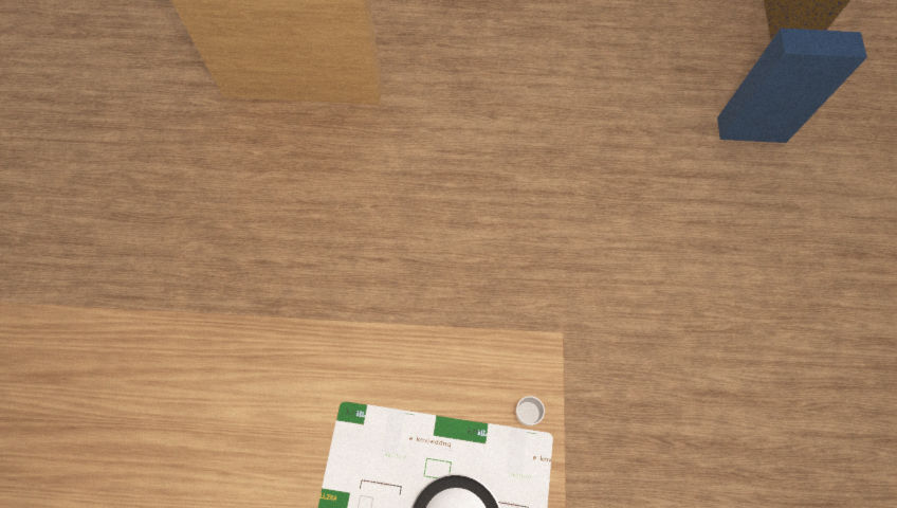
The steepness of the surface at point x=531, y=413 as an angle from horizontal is 1°.
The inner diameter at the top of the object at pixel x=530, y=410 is 5 centimeters.
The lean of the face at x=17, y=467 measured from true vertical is 90°.
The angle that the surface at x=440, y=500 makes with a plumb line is 89°.
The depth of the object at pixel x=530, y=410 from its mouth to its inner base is 4 centimeters.
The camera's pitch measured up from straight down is 22°.
